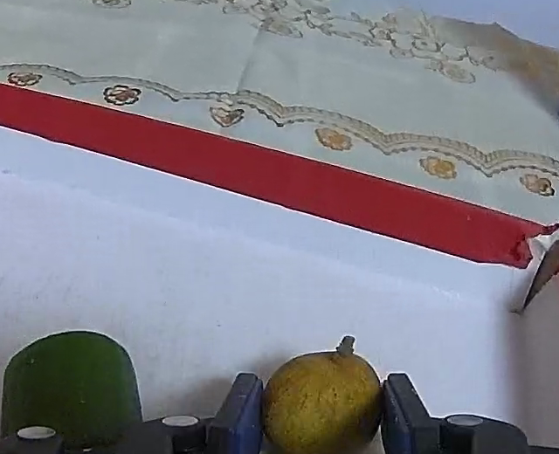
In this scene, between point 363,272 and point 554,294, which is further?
point 363,272

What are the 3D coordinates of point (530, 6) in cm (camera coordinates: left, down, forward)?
(-38.1, -34.1, 91.1)

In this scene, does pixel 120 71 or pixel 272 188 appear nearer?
pixel 272 188

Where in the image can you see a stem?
(346, 347)

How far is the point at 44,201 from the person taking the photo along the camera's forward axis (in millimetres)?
224

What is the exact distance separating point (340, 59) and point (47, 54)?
177mm

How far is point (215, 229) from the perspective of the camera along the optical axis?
226 mm

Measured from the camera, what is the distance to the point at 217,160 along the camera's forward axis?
0.718 ft

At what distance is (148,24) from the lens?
0.388 m

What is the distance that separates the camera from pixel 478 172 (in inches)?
12.24

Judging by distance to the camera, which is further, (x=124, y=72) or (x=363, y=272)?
(x=124, y=72)

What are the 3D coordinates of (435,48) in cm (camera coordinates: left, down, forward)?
(-11.2, -13.1, 45.5)

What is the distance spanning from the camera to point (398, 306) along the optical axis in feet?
0.697

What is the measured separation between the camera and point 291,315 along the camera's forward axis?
20.2cm

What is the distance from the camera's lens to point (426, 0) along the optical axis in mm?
984

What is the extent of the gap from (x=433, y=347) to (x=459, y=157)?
0.146 metres

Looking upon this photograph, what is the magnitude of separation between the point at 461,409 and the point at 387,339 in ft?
0.107

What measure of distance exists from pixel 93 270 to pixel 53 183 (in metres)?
0.046
